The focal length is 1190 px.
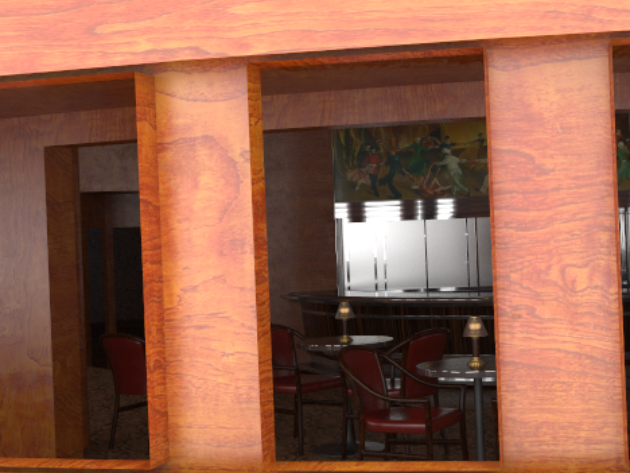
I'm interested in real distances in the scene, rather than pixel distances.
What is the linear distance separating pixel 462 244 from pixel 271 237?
103 inches

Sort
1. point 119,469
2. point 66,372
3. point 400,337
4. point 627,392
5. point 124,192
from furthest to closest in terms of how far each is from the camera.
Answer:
1. point 124,192
2. point 400,337
3. point 627,392
4. point 66,372
5. point 119,469

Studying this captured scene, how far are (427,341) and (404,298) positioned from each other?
6.33 metres

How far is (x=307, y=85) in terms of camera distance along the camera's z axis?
6569 mm

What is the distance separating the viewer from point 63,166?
25.6ft

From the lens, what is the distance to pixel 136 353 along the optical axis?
8.11 m

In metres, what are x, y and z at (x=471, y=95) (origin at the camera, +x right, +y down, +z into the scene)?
(0.88, -0.79, 6.64)

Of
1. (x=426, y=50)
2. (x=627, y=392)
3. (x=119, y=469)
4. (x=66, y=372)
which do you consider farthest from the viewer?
(x=627, y=392)

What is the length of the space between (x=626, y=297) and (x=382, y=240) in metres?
4.36

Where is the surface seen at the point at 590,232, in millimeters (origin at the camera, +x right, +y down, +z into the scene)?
(958, -14, 4109)

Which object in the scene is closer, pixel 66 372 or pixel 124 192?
pixel 66 372

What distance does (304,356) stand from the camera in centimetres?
1591

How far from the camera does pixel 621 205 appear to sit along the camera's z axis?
52.0 ft

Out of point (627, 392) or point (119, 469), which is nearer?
point (119, 469)

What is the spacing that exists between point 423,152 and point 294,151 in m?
1.74

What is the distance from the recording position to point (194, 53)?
421cm

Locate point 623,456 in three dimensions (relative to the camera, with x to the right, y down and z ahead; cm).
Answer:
(107, 76, 410)

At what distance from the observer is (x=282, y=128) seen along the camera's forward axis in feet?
22.9

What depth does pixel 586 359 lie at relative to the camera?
4.12m

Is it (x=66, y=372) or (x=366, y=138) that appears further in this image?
(x=366, y=138)

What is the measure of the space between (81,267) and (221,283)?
4.23 meters

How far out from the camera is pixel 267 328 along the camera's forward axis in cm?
434

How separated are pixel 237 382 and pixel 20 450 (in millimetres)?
3830
